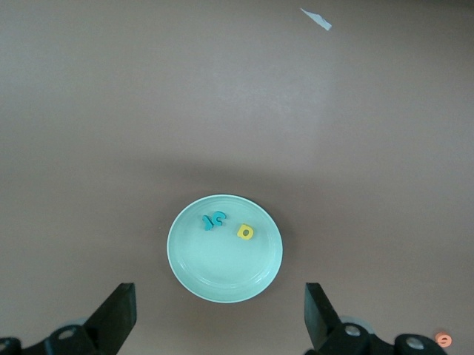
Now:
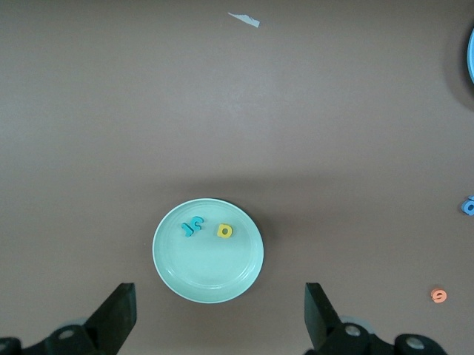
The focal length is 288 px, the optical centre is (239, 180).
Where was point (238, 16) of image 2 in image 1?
[310, 14]
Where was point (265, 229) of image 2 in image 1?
[287, 238]
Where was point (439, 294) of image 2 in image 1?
[444, 339]
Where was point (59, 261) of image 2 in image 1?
[68, 228]
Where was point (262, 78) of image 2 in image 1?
[320, 84]
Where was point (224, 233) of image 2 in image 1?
[245, 234]
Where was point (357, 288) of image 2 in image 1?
[364, 314]
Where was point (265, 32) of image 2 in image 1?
[334, 38]
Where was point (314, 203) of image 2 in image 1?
[342, 223]
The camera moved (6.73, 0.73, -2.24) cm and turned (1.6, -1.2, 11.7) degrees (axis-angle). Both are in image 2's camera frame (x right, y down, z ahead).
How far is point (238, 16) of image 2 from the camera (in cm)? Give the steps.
In image 1: (310, 14)
Lens distortion: small
Corrected for the turn = (310, 14) rotated by (-1.6, 1.2, -11.7) degrees = (281, 13)
Parallax in x = 281 - 238 = 43 px
Pixels from centre = 281 - 239 = 42 px
Depth = (focal length · move right - pixels from centre · move ahead) / parallax = (288 · 6.73 - 42 · (-2.24)) / 43 = (1938.24 - (-94.08)) / 43 = 2032.32 / 43 = 47.3 cm
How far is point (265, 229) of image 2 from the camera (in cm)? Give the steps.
In image 1: (287, 238)
Lens distortion: small
Corrected for the turn = (287, 238) rotated by (-1.6, 1.2, -11.7) degrees = (305, 235)
Parallax in x = 305 - 265 = 40 px
Pixels from centre = 305 - 239 = 66 px
Depth = (focal length · move right - pixels from centre · move ahead) / parallax = (288 · 6.73 - 66 · (-2.24)) / 40 = (1938.24 - (-147.84)) / 40 = 2086.08 / 40 = 52.2 cm
